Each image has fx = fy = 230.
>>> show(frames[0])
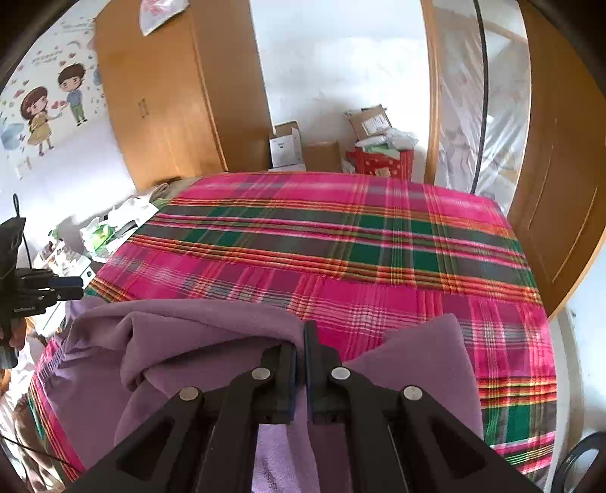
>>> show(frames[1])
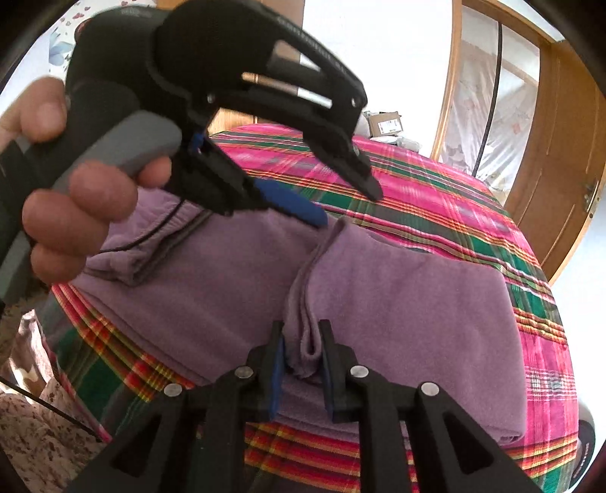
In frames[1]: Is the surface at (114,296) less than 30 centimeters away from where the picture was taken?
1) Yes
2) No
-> 1
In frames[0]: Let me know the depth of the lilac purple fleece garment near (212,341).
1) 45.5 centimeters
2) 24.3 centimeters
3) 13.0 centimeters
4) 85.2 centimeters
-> 3
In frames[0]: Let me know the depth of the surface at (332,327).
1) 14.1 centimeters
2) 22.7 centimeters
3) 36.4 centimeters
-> 2
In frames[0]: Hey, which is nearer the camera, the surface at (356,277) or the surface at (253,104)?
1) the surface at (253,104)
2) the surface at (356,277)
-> 2
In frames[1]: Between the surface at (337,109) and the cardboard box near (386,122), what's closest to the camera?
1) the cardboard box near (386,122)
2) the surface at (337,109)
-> 2
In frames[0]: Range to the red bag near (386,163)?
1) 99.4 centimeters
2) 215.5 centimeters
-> 1
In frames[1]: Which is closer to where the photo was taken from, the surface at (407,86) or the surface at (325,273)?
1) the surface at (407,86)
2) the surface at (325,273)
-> 2
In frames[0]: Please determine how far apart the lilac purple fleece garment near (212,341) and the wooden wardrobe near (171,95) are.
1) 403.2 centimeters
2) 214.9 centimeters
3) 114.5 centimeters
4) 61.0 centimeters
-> 3
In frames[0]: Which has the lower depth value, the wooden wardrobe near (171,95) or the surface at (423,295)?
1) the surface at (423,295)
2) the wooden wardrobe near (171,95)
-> 1
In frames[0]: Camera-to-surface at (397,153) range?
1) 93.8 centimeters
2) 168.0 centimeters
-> 1
